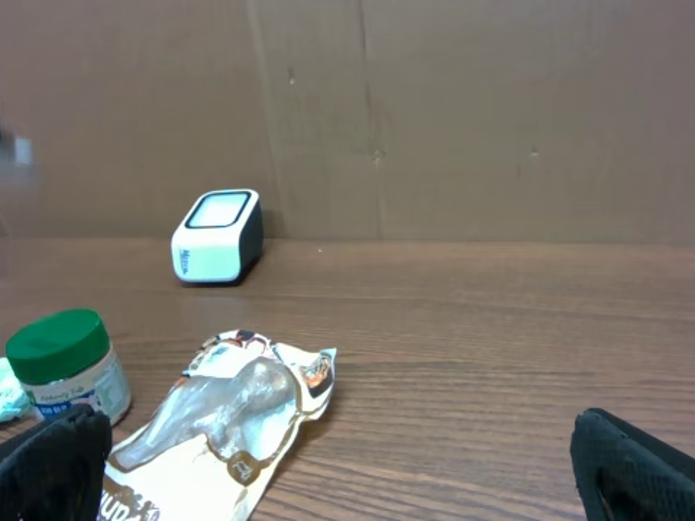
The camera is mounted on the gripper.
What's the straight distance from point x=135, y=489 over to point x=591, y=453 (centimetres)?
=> 27.3
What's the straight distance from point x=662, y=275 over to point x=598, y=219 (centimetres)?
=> 9.9
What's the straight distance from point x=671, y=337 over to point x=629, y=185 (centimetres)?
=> 20.5
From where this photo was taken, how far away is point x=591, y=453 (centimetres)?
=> 8.8
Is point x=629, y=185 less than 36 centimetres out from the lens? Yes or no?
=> No.
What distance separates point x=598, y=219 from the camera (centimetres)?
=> 55.2
